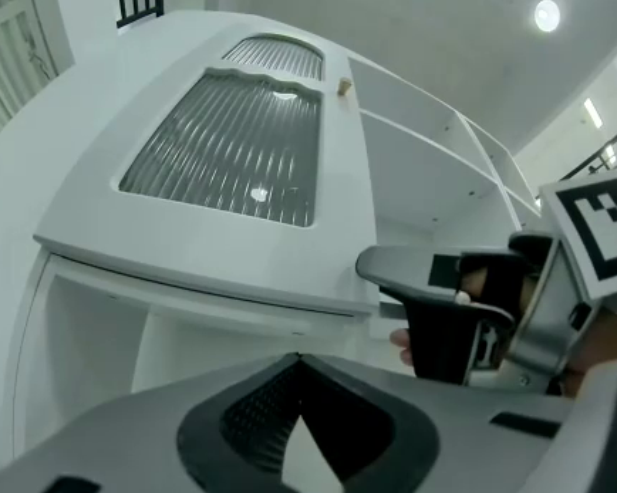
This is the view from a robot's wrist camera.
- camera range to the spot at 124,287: 13cm
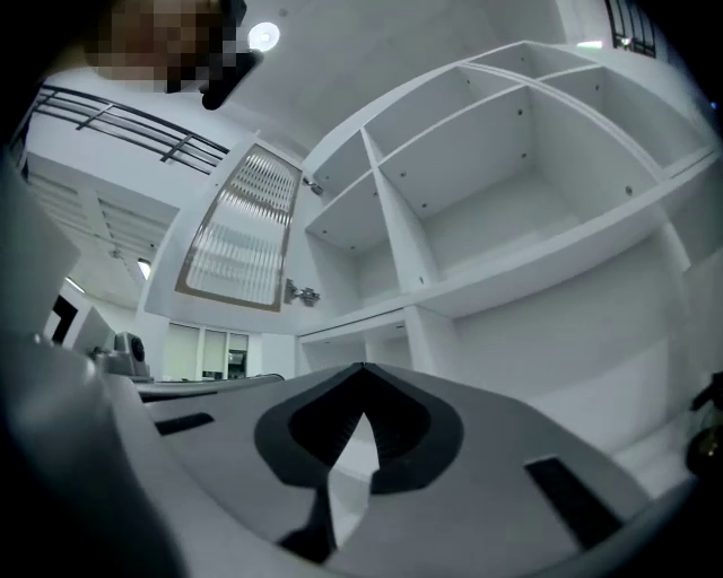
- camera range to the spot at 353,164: 61cm
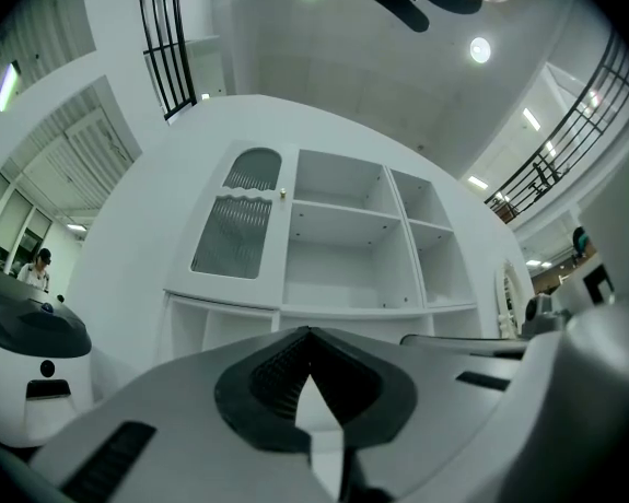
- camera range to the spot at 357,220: 57cm
